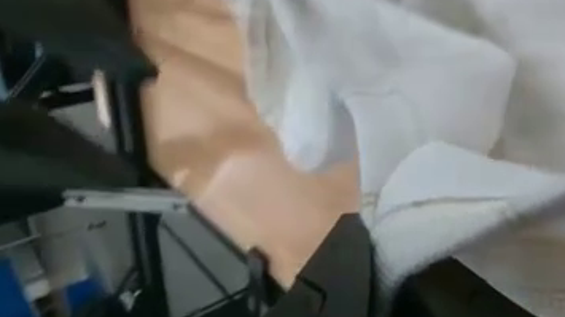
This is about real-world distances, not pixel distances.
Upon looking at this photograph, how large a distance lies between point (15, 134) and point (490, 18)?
0.187 metres

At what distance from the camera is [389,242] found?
0.291 feet

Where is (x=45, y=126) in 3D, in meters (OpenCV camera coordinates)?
(-0.072, -0.010, 0.164)

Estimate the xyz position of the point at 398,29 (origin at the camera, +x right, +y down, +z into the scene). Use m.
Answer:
(0.053, -0.059, 0.230)

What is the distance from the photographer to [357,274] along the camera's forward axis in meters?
0.076

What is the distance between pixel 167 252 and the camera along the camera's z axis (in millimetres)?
730

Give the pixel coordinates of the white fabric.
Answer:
[487,206]

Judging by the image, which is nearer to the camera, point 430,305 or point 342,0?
point 430,305

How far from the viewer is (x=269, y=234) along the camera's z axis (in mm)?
468

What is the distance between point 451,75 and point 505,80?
0.074 feet

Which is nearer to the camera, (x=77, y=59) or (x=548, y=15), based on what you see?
(x=77, y=59)

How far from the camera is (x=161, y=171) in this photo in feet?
2.162

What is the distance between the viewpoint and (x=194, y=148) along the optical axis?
554mm

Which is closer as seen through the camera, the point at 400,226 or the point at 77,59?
the point at 400,226

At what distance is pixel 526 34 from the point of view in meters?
0.206

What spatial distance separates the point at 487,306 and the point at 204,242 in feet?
1.833

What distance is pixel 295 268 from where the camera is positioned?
1.463ft

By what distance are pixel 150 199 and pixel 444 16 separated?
0.468 metres
